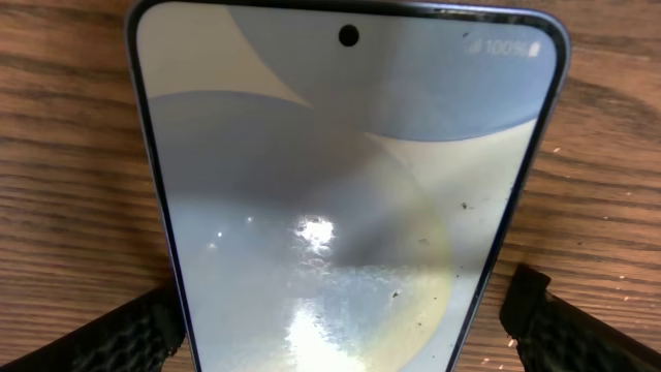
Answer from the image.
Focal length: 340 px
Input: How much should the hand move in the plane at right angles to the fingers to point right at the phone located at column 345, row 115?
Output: right 0.4 cm, then up 5.6 cm
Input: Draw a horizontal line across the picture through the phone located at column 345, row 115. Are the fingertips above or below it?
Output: below
